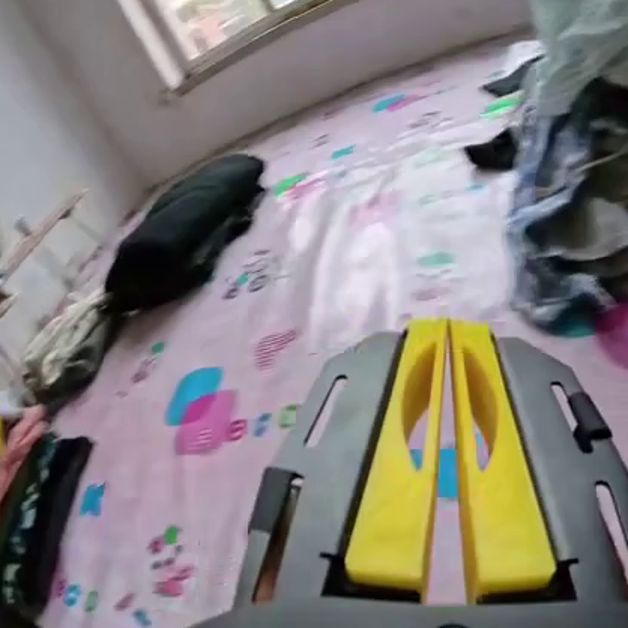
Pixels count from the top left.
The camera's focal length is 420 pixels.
Relative to the spot at pixel 305,540, how far back does the spot at pixel 110,176 sit? [metres]
=> 2.24 meters.
Relative to the spot at pixel 424,45, how far back does the spot at pixel 140,138 sit? [metres]
=> 0.71 meters.
Relative to the spot at pixel 428,250, how far back does the spot at pixel 251,18 sit? [metres]
=> 1.19 meters.
If you measured straight from the spot at pixel 251,18 to the spot at pixel 140,138 with a ruler, what would you get? [metres]
=> 0.96 meters.
Is the spot at pixel 329,41 more than 3 meters from where the picture was taken? Reply YES or NO.
=> NO.
How distant is the spot at pixel 424,45 from the spot at pixel 110,176? [metres]
=> 1.83 meters.
I'd like to know the distance between the spot at pixel 428,250 and the spot at pixel 305,540. [metres]
=> 0.75 meters.
